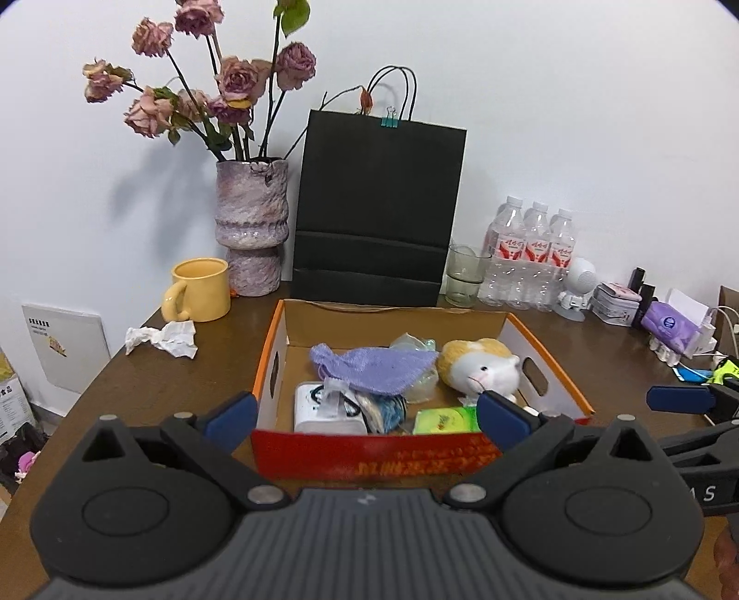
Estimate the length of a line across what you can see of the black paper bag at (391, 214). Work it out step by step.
Physical span ≈ 25.1 cm
Edges: (298, 202), (452, 222)
Apparent span = √((452 − 298)² + (222 − 202)²) = 155 px
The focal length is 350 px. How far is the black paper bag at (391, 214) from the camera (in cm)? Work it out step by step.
Distance from the camera = focal length × physical span ÷ apparent span = 350 × 25.1 ÷ 155 = 56.7 cm
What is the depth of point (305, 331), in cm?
46.4
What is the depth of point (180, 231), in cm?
65.2
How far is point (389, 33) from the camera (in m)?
0.488
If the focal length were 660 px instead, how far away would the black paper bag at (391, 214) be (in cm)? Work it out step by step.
Distance from the camera = focal length × physical span ÷ apparent span = 660 × 25.1 ÷ 155 = 106.9 cm
